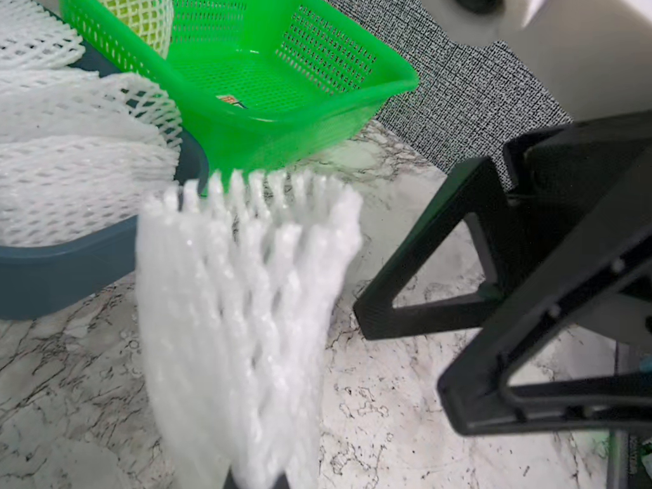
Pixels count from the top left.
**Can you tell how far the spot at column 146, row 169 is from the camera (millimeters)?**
About 228 mm

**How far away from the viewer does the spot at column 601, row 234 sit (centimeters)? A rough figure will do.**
About 11 cm

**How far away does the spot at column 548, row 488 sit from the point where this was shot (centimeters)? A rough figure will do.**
About 32 cm

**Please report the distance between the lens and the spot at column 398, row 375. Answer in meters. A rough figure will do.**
About 0.32 m

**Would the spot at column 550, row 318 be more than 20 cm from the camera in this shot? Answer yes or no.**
No

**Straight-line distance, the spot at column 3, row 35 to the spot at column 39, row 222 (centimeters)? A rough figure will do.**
About 12 cm

